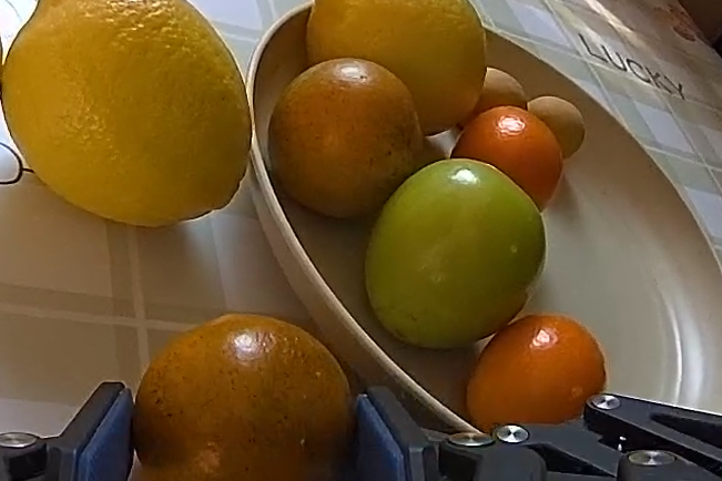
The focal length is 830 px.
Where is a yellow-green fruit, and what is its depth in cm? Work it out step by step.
Position in the image: (123, 92)
Opposite edges: (2, 100), (246, 100)
Size in pixels = 246 - 2 = 244 px
True size ≈ 5.6 cm
Depth = focal length · true size / size in pixels = 830 · 5.6 / 244 = 19.0 cm
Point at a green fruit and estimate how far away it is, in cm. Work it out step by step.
Position in the image: (456, 246)
Opposite edges: (413, 343), (493, 167)
Size in pixels = √((493 - 413)² + (343 - 167)²) = 193 px
True size ≈ 4.9 cm
Depth = focal length · true size / size in pixels = 830 · 4.9 / 193 = 21.1 cm
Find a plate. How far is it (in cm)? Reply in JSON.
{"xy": [629, 256], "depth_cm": 29.1}
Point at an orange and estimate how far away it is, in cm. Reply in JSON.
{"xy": [536, 371], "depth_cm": 19.0}
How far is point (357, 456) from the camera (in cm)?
14.1
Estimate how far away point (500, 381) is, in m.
0.192
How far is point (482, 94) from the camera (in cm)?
28.1
